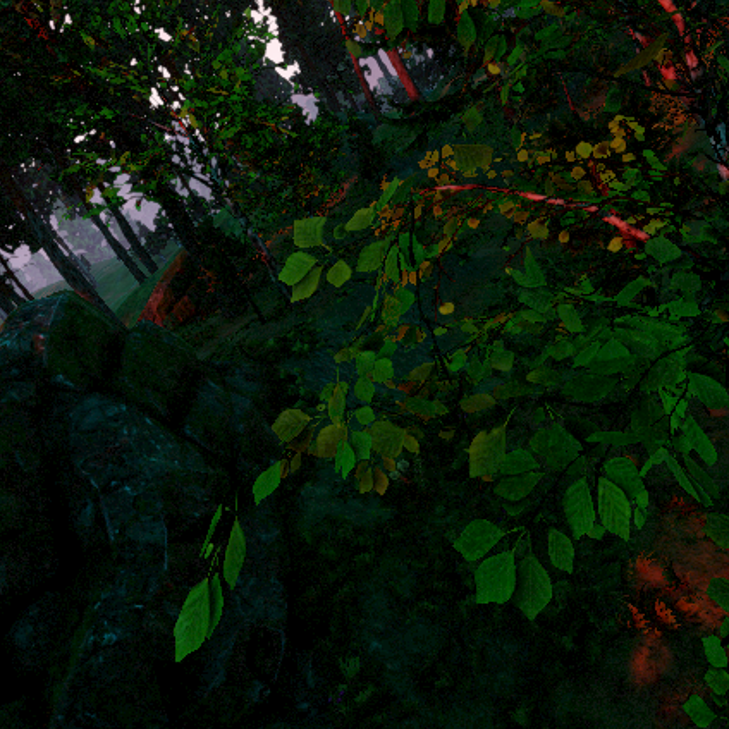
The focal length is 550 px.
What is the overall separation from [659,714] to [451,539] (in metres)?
2.70

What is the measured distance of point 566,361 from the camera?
11.0 meters

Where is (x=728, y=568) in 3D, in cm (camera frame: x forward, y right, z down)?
(601, 384, 210)

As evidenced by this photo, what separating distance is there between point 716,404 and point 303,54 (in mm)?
73462

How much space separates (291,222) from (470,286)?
19469 millimetres

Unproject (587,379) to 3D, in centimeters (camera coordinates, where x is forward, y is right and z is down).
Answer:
(212, 86, 4)

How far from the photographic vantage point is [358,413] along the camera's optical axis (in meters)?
1.53

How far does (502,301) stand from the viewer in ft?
53.1

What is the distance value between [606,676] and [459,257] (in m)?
14.7

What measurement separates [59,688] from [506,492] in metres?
5.97

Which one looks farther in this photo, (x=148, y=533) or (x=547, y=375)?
(x=148, y=533)

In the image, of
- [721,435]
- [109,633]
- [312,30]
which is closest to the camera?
[109,633]

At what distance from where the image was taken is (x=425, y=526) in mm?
7870

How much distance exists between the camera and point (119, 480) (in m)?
7.31

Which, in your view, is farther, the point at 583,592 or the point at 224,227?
the point at 224,227

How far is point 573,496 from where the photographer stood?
1806mm

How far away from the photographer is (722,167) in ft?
11.3

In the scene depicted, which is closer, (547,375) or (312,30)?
(547,375)

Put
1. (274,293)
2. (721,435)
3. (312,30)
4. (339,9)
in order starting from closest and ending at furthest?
(339,9), (721,435), (274,293), (312,30)

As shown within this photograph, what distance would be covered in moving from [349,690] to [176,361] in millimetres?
5812

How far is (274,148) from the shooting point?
29.2m

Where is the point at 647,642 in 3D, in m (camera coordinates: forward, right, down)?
(6.01, 2.93, 2.81)

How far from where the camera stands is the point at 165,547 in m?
6.64
